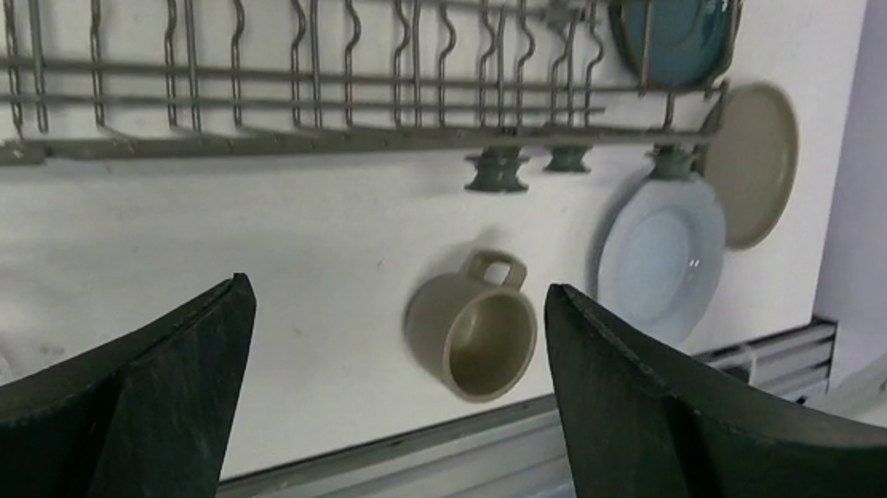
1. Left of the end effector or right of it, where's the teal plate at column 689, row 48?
right
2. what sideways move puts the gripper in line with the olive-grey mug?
50 mm right
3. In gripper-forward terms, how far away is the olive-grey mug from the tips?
111 mm
